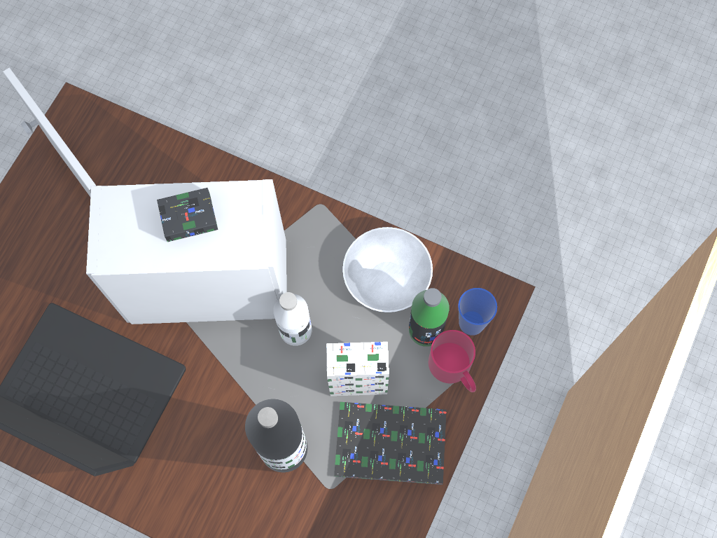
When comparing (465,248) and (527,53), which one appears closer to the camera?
(465,248)

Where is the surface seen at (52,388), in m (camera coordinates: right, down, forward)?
(-0.574, 0.224, 1.839)

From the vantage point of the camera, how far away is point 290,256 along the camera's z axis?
1931 mm

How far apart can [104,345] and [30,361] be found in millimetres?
142

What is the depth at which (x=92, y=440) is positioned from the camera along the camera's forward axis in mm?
1805

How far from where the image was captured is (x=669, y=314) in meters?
1.48

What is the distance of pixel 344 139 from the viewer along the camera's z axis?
2714 mm

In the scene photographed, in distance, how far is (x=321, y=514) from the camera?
69.67 inches

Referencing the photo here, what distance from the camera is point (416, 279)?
189.7 cm

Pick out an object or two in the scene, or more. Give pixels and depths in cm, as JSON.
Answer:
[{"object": "laptop", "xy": [86, 392], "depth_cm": 183.4}, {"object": "book", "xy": [391, 443], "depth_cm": 179.1}]

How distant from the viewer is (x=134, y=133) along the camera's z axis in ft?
6.64

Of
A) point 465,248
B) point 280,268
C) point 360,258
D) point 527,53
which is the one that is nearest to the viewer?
point 280,268

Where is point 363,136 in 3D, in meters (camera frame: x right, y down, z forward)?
(0.015, -0.367, 2.717)

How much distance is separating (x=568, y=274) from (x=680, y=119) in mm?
568

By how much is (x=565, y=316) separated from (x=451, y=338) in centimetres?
79.1

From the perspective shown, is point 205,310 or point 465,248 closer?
point 205,310

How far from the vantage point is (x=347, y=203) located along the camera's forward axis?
2.65m

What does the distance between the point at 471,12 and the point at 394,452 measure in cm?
153.4
